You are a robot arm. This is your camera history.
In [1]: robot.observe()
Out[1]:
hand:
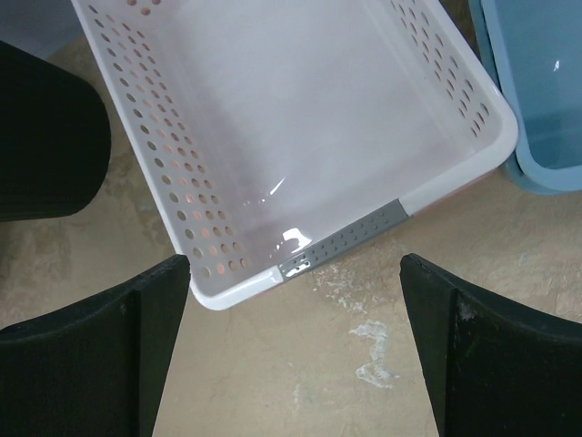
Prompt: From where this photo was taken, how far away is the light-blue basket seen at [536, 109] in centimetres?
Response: 24.0 cm.

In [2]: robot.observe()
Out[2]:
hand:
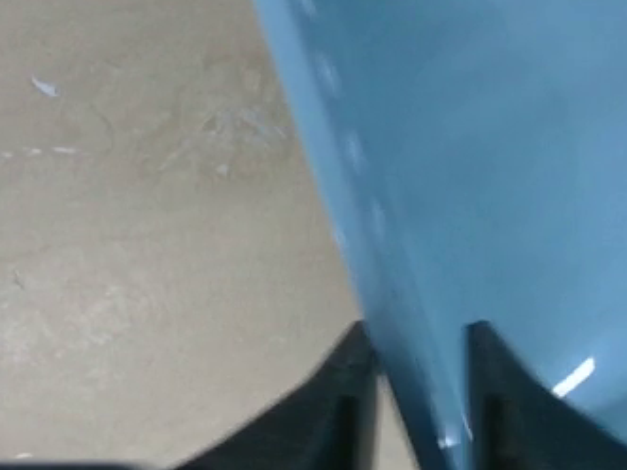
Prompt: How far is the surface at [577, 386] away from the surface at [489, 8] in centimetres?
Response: 12.3 cm.

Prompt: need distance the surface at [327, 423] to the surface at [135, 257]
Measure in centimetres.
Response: 17.0 cm.

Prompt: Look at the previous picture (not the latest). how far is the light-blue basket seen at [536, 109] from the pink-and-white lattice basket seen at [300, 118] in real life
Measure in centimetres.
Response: 17.0 cm.

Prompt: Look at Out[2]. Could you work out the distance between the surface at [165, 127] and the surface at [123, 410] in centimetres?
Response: 9.7 cm.

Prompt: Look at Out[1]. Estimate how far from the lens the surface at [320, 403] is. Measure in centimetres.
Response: 33.3 cm.

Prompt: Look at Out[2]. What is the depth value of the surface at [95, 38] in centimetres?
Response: 24.0 cm.

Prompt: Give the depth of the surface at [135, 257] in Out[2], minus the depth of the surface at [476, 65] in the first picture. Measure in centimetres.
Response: 8.4 cm.

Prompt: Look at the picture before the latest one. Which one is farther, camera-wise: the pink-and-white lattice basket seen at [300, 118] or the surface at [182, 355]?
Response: The surface at [182, 355].

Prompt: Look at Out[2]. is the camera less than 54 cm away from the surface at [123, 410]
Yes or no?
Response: Yes.

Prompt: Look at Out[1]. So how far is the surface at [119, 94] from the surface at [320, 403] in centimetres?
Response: 31.4 cm.

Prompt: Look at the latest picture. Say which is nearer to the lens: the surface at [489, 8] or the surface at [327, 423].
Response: The surface at [327, 423].

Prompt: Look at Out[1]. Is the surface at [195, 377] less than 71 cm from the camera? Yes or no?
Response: Yes.

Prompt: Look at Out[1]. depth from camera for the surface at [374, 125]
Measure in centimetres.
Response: 27.2 cm.

